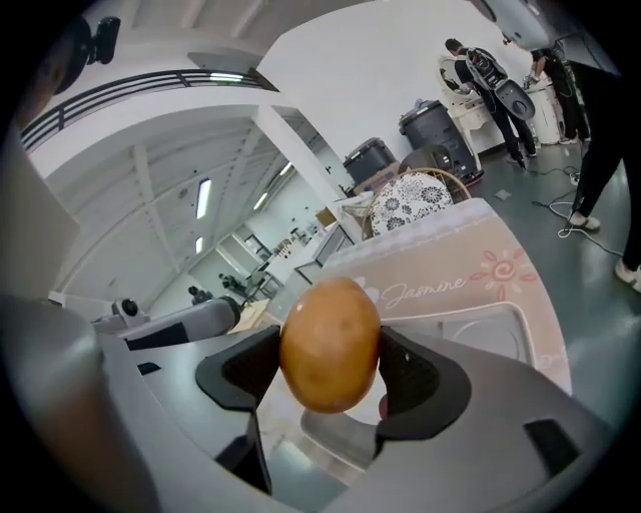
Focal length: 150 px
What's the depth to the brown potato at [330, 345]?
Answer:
It's roughly 6.4cm from the lens.
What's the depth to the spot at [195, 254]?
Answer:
It's roughly 401.0cm from the lens.
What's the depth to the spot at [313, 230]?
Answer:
It's roughly 549.8cm from the lens.
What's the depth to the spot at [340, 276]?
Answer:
It's roughly 51.7cm from the lens.
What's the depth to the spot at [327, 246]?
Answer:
It's roughly 161.5cm from the lens.
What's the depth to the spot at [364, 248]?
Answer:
It's roughly 54.0cm from the lens.
